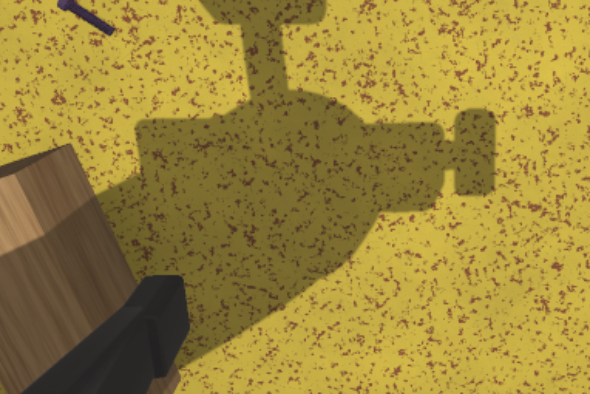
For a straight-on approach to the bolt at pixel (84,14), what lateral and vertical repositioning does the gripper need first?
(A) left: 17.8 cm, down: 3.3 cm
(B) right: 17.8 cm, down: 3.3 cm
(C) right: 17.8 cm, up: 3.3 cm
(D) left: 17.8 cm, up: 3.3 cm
D
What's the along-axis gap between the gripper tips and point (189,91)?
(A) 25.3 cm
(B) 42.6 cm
A
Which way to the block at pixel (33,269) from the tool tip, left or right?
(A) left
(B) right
A
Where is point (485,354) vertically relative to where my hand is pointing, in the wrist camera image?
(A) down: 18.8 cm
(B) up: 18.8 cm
A
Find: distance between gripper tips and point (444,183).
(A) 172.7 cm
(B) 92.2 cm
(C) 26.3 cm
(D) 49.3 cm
C
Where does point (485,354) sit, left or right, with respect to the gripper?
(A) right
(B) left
A
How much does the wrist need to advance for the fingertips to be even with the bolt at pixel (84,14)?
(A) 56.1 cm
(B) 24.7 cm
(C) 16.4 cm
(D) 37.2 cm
B
